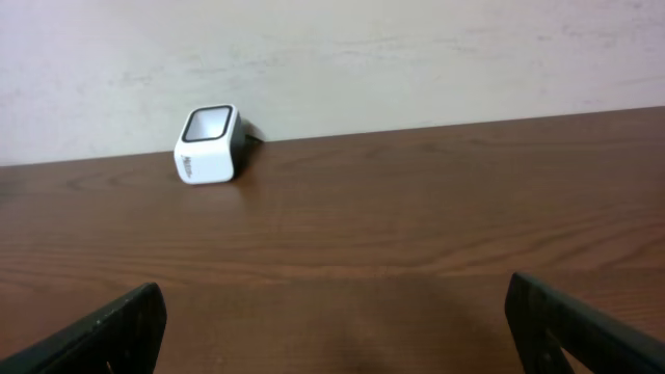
Question: Does the white cube scanner lie closer than 200 mm to the tips of the claw? (yes/no)
Answer: no

